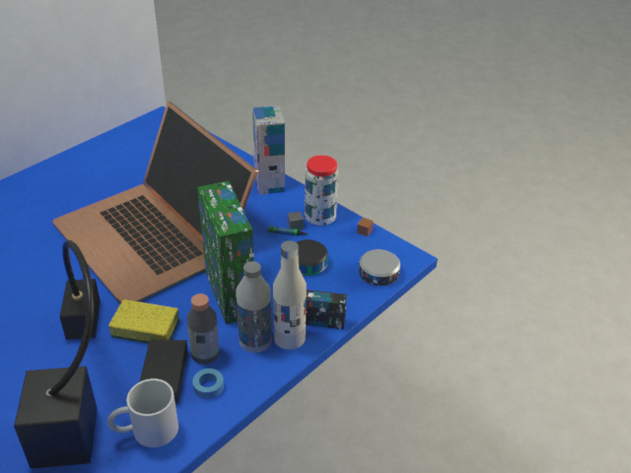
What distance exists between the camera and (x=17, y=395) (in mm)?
1326

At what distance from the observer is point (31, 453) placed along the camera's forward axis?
1.188 m

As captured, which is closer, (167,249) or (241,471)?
(167,249)

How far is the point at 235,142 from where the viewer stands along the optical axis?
138.60 inches

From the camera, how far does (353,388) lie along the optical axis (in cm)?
241.9

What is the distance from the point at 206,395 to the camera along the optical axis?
1.323 m

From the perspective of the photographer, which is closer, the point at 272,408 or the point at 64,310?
the point at 64,310

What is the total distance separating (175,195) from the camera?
1707mm

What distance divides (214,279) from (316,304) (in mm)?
213

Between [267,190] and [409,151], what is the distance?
5.943ft

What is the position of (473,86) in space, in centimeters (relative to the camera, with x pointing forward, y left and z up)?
(399.2, -83.9, 79.7)

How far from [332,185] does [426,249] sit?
138.0cm

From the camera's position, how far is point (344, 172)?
334.9 centimetres

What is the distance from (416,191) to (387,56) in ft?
4.201

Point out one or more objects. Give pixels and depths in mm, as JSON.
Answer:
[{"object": "mug", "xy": [149, 402], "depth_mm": 1284}, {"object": "jar", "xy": [320, 190], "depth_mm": 1642}]

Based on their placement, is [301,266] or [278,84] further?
[278,84]

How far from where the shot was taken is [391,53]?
426.6 centimetres

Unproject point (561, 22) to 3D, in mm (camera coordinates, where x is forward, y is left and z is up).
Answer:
(4651, -1520, 1325)
